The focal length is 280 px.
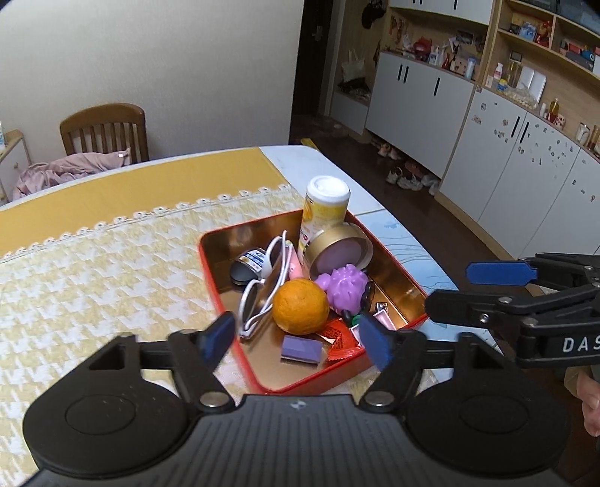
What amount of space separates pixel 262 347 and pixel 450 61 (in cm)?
250.0

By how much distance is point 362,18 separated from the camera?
2175 millimetres

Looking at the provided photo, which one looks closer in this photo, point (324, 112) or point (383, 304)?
point (383, 304)

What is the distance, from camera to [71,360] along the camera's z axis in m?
0.214

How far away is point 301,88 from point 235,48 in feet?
6.600

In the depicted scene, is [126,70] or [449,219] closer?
[126,70]

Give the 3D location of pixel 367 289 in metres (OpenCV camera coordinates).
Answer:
(0.071, 0.040, 0.278)

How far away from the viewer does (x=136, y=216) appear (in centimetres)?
38.5

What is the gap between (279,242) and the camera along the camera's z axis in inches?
11.96

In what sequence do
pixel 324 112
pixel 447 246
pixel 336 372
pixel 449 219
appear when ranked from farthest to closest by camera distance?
pixel 324 112, pixel 449 219, pixel 447 246, pixel 336 372

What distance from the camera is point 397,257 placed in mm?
392

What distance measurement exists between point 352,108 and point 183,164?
2.548 meters

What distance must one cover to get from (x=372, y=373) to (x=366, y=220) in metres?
0.260

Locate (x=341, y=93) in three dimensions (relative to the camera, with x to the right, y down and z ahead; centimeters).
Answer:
(46.6, -166.9, 265.0)

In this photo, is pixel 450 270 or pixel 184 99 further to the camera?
pixel 450 270

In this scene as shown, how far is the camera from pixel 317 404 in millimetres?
59

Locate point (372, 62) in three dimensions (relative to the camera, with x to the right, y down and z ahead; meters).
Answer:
(0.786, -1.950, 2.376)

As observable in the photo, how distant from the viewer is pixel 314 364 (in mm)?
259

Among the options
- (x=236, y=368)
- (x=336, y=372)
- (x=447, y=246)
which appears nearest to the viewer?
(x=336, y=372)

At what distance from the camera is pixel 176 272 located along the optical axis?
0.324 metres

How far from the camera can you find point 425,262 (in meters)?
0.390

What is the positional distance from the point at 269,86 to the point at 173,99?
44.4cm

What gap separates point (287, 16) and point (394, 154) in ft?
5.652
